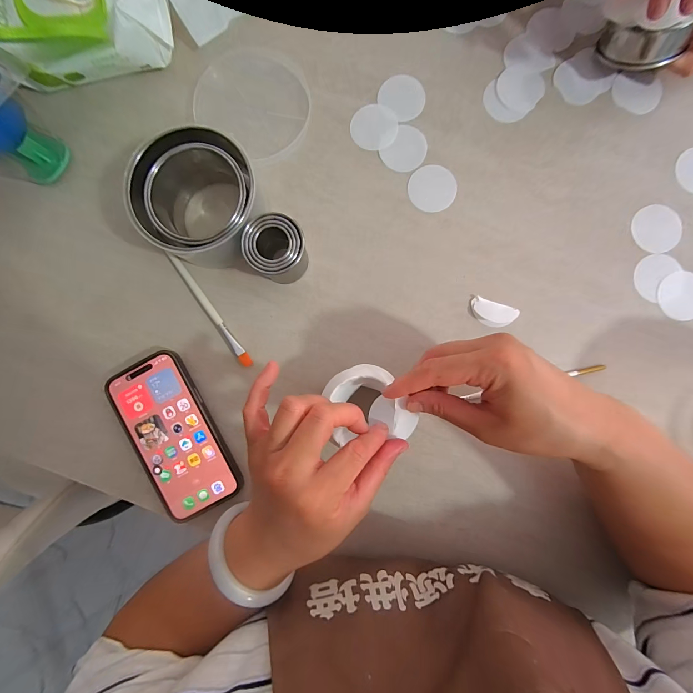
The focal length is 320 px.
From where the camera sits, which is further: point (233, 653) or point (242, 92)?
point (242, 92)

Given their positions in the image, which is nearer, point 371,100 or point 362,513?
point 362,513

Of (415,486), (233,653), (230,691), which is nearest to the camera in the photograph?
(230,691)

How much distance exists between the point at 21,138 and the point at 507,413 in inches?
19.20

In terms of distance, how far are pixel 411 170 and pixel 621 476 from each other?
0.315 meters

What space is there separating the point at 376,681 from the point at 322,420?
165 mm

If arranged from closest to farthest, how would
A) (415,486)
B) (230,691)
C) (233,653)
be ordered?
(230,691) < (233,653) < (415,486)

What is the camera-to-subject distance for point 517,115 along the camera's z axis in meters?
0.330

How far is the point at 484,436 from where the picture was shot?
22.2cm

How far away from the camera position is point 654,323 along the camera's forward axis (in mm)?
318

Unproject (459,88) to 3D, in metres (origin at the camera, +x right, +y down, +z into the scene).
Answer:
(0.120, -0.274, 0.334)

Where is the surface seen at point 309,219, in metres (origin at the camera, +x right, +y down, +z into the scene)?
(-0.039, -0.133, 0.329)

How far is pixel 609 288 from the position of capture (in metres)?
0.319

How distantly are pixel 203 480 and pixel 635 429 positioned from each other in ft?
1.162

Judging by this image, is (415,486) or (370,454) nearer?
(370,454)

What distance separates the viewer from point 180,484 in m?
0.313

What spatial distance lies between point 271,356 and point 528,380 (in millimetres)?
227

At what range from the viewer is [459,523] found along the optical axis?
31.6 cm

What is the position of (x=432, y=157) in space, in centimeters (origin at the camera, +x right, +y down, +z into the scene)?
(9.0, -19.7, 32.9)

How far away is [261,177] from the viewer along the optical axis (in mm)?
330

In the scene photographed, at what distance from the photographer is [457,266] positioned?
32.1 centimetres

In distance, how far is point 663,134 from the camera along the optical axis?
32.7cm

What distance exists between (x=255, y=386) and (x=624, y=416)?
9.98 inches
